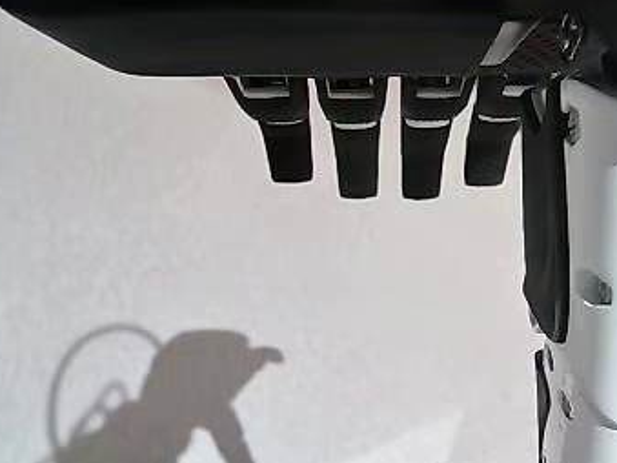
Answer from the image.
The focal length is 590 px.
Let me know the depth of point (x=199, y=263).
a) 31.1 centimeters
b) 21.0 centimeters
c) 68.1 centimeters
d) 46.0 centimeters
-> c
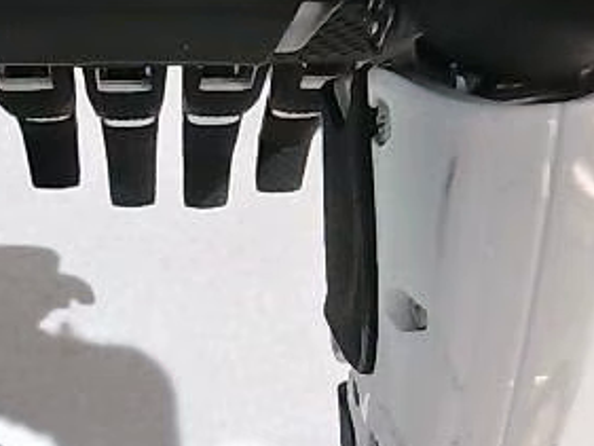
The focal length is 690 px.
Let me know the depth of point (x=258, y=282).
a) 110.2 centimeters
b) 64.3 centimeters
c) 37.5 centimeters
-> b
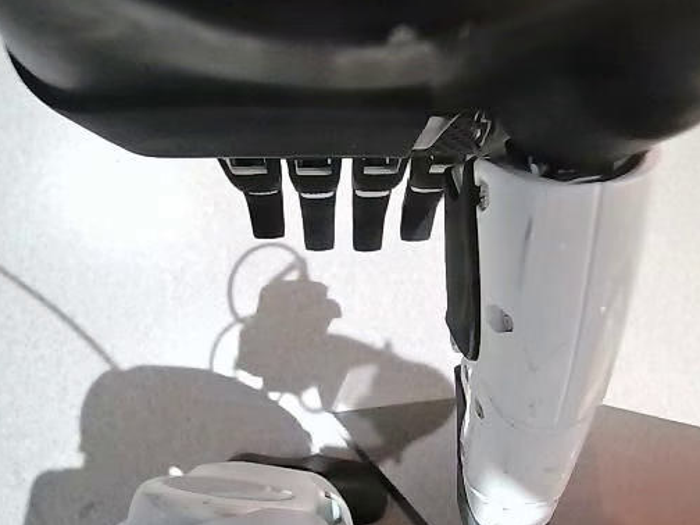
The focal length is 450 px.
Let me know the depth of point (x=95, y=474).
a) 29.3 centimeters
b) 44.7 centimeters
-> b
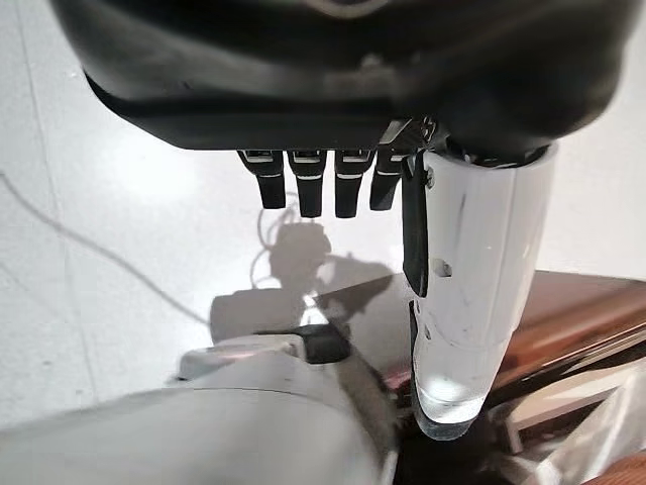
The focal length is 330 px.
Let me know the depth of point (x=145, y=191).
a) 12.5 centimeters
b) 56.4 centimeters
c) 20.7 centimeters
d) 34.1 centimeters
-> b
